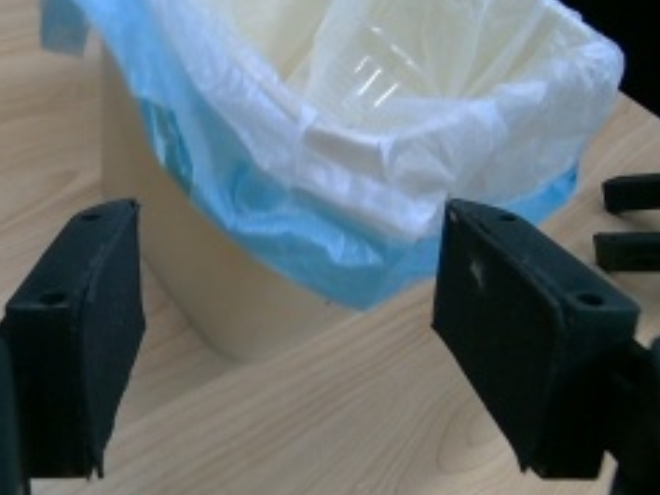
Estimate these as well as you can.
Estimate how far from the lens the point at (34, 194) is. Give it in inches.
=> I'd say 11.4 inches.
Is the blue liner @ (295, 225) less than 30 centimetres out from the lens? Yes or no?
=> Yes.
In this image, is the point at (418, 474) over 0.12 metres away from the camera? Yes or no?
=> Yes.
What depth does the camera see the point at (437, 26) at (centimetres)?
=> Somewhere near 28.9 centimetres.
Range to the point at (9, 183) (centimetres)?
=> Around 28.7 centimetres.
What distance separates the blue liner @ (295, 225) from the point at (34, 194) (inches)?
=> About 7.3 inches apart.
